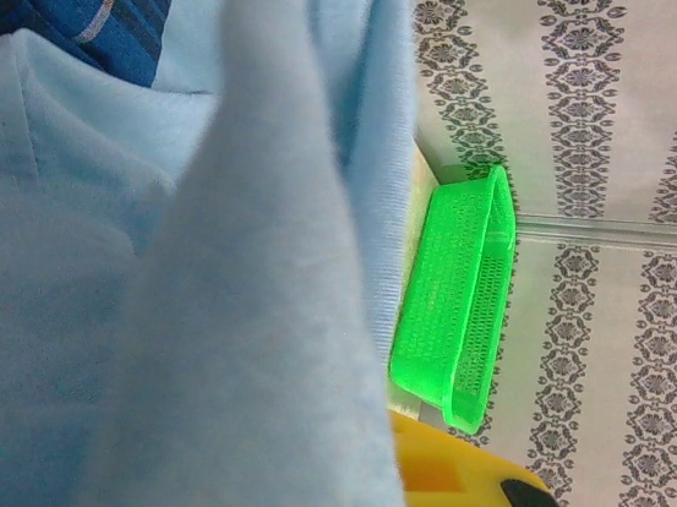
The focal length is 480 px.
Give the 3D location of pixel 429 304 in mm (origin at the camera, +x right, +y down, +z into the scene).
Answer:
(122, 68, 650)

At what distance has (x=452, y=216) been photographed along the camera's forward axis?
68.1cm

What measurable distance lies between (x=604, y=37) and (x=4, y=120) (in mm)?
486

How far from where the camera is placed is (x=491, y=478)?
0.210 ft

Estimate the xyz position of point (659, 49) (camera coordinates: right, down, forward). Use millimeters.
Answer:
(298, -189, 439)

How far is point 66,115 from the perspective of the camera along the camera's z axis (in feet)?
0.506

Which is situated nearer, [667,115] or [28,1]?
[28,1]

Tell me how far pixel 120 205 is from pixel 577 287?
82.6cm

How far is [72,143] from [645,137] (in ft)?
2.054

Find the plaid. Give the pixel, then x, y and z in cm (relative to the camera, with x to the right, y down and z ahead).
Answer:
[70,4], at (-8.5, -7.9, 15.0)

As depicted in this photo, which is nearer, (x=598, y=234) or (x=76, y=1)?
(x=76, y=1)

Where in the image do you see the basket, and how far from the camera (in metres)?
(460, 309), 0.608 metres

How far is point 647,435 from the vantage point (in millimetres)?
718

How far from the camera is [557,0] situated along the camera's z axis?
16.28 inches

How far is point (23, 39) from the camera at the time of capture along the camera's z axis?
14.5 cm

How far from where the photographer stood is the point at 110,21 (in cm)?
16.2

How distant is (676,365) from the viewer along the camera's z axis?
0.729 m

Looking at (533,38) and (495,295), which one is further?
(495,295)

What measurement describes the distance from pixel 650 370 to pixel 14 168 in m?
0.861
